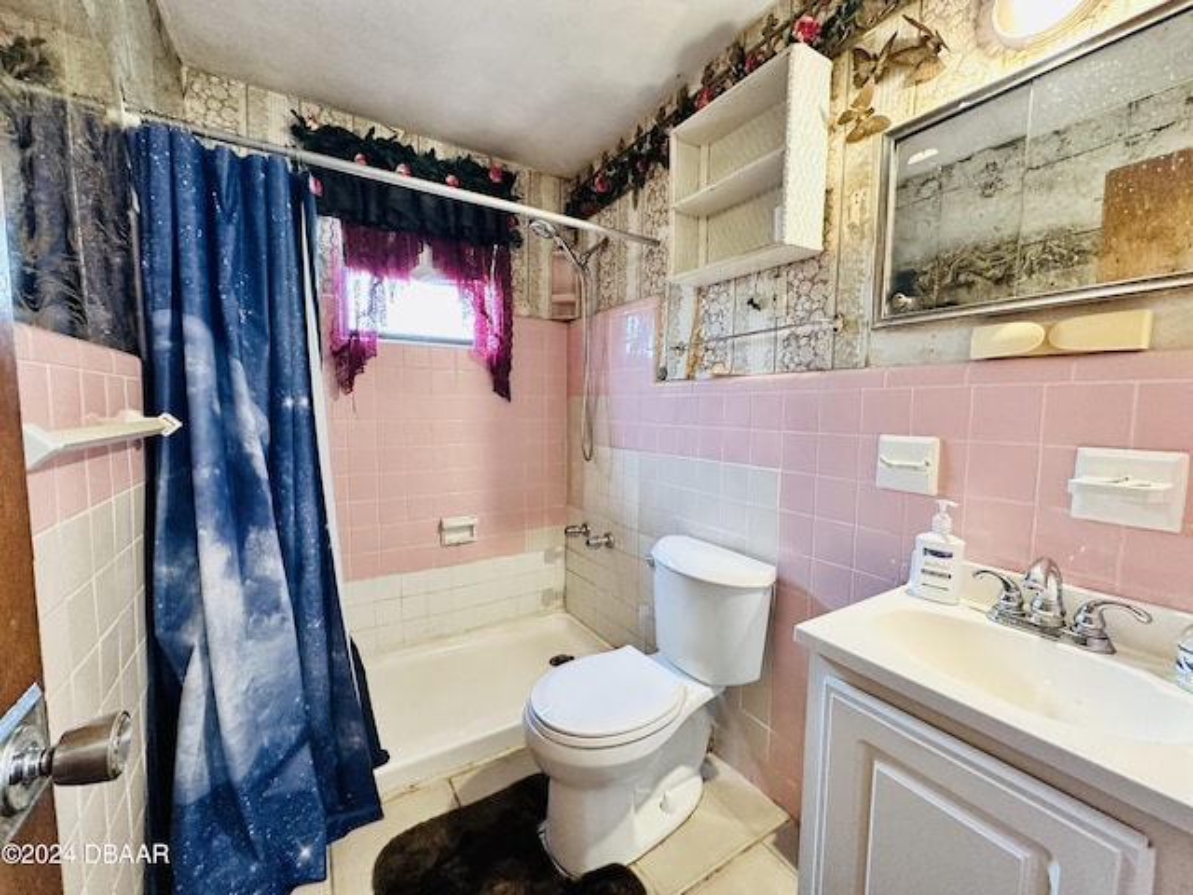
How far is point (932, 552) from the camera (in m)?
1.02
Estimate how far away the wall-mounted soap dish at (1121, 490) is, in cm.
82.8
